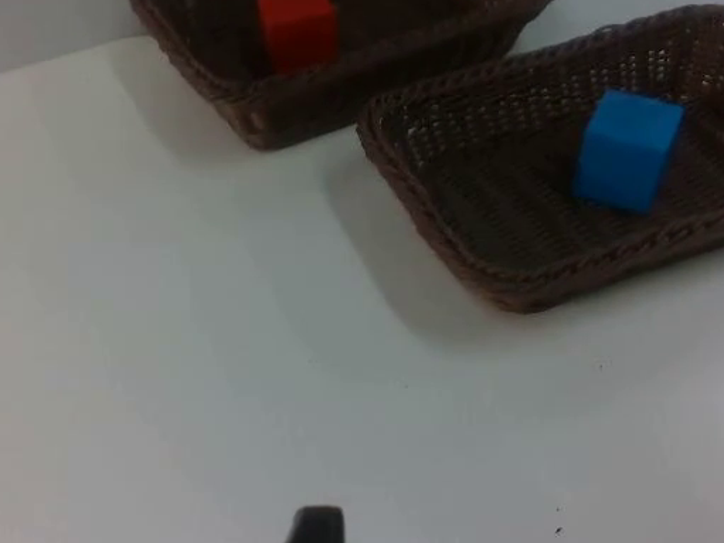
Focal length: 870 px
Input: Depth-wise, the blue cube @ 634,129 or the red cube @ 299,27: which comes first?
Output: The blue cube.
Input: How wide is the blue cube @ 634,129 from the gripper's point of view?
Output: 5 centimetres.
Input: What length does the blue cube @ 634,129 have?
Output: 7 centimetres.
